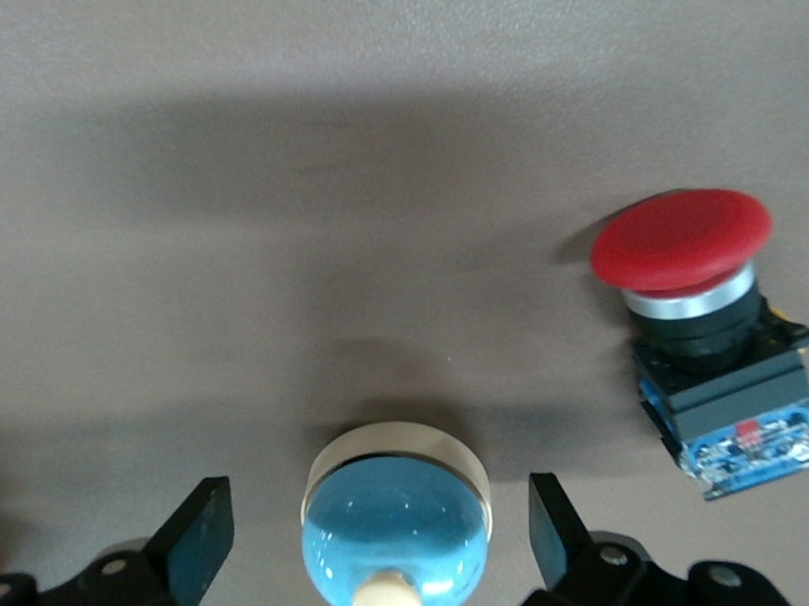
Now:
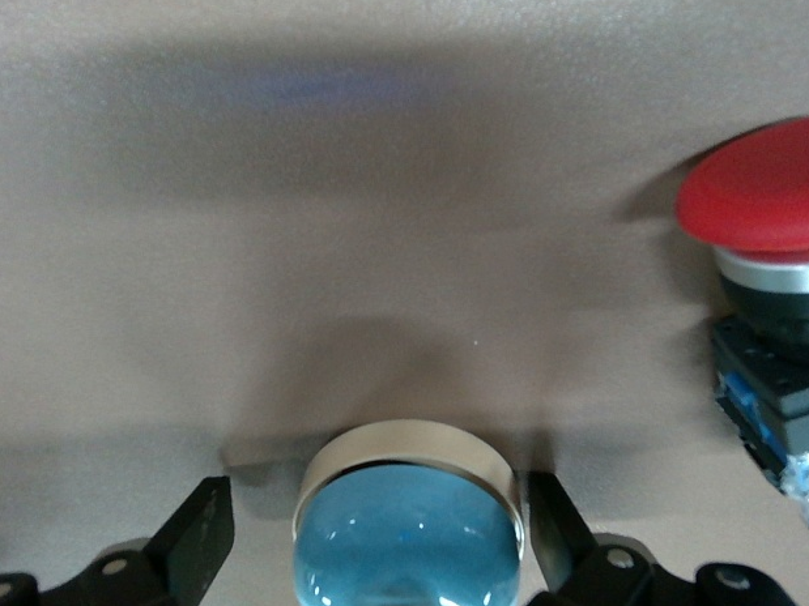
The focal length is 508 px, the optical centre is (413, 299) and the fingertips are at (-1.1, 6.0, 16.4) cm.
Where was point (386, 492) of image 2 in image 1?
[378, 479]
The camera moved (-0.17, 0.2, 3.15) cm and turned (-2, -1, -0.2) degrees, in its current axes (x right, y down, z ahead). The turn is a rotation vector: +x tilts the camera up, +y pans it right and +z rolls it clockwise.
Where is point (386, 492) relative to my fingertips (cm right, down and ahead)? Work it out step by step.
Same point in image 1: (378, 479)
Lens distortion: small
With the camera's turn undone = (378, 479) rotated by (2, 1, 0.2) degrees = (387, 459)
Shift in y = 459 - 492 = -33 px
Pixels from centre = 459 - 299 = 160 px
Depth = (focal length * move down - pixels from centre * move ahead) / shift = (508 * 0.2 - 160 * 3.15) / (-33) = (101.6 - 504) / (-33) = -402.4 / (-33) = 12.2 cm
Right of the camera = (x - centre x) * depth / focal length = (386 - 413) * 12.2 / 508 = -0.6 cm
Down from the camera = (y - centre y) * depth / focal length = (492 - 299) * 12.2 / 508 = 4.6 cm
Offset = (right, down, depth) - fingertips = (-0.6, 4.6, 12.2) - (-1.1, 6.0, 16.4) = (0.5, -1.4, -4.2) cm
Between the fingers? maybe
